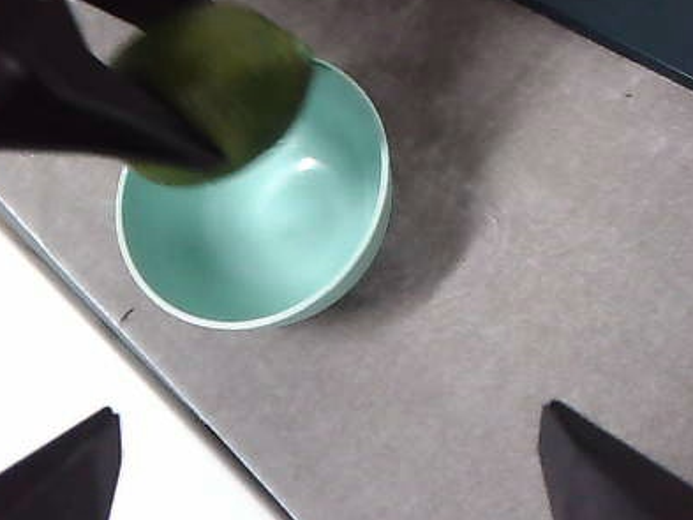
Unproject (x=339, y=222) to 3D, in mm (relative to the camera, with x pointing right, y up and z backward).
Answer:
(-3, 17, -359)

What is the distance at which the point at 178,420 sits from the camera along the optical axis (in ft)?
1.182

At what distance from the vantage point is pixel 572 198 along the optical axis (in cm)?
33.3

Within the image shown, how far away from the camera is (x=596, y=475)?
10.0cm

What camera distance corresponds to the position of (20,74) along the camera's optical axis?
0.192 m

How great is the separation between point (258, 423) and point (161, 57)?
17.6 centimetres

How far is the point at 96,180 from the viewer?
414mm

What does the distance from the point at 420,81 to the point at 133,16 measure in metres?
0.149

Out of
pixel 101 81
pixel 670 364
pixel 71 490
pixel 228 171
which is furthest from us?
pixel 670 364

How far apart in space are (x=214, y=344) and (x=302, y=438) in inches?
2.43

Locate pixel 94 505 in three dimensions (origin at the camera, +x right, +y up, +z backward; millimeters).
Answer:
(-35, -34, -110)

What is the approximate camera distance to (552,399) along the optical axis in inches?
12.35

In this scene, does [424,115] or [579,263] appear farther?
[424,115]

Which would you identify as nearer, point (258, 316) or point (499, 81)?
point (258, 316)

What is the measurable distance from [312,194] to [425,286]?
70 mm

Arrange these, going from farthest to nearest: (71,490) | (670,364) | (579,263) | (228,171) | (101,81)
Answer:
(579,263) > (670,364) > (228,171) > (101,81) > (71,490)

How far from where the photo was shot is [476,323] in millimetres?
331

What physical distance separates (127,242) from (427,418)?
5.61 inches

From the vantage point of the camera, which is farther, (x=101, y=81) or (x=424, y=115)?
(x=424, y=115)

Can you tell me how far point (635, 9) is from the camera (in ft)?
1.123

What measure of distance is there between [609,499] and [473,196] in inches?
10.11

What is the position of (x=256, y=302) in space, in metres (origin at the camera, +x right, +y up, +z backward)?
(-0.039, -0.018, -0.341)

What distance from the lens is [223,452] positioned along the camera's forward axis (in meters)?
0.353
